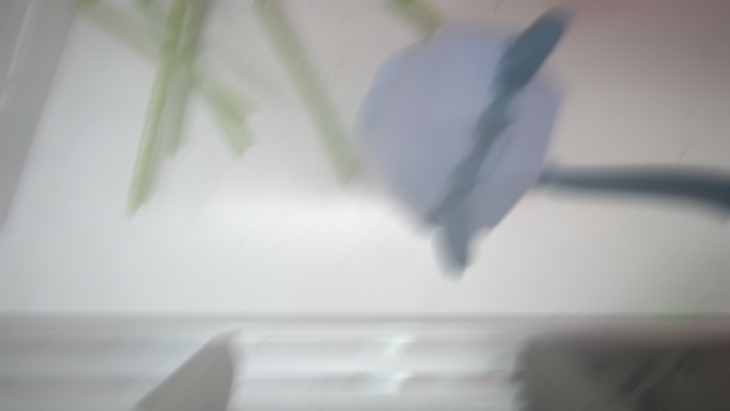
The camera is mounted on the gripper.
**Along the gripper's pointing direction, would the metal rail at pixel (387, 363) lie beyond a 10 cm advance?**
No.

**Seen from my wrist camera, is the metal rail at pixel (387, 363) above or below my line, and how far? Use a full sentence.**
For the arm to point straight at the metal rail at pixel (387, 363), its up/down shift in the gripper's own frame is 11.0 cm down.

